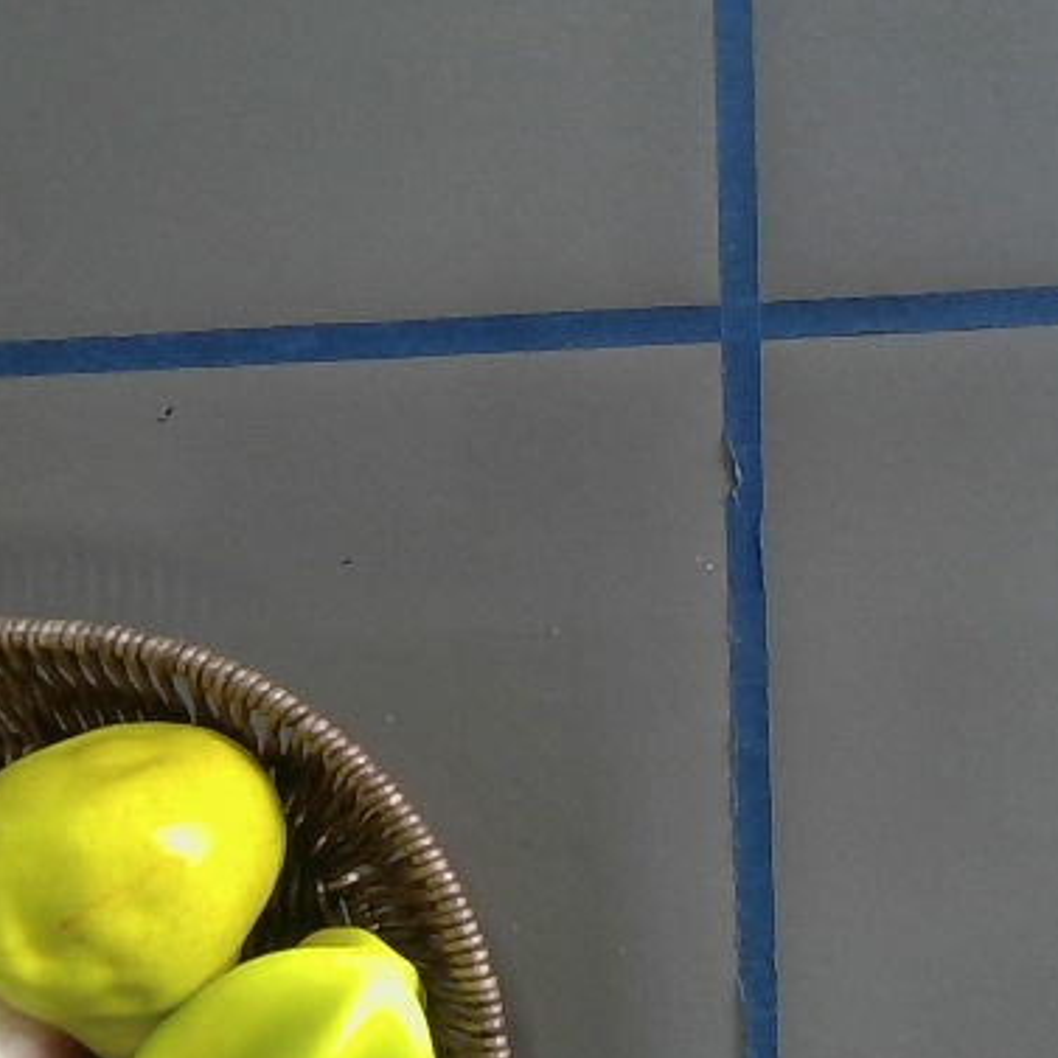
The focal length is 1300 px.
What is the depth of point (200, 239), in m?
0.357
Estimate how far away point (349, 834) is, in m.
0.336
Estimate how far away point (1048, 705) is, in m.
0.344
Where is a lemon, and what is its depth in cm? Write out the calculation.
Position in the image: (110, 865)
Endpoints: (13, 763), (221, 972)
Apparent size = √((221 − 13)² + (972 − 763)²) = 295 px
Physical size ≈ 6.7 cm
Distance = focal length × physical size ÷ apparent size = 1300 × 6.7 ÷ 295 = 29.5 cm
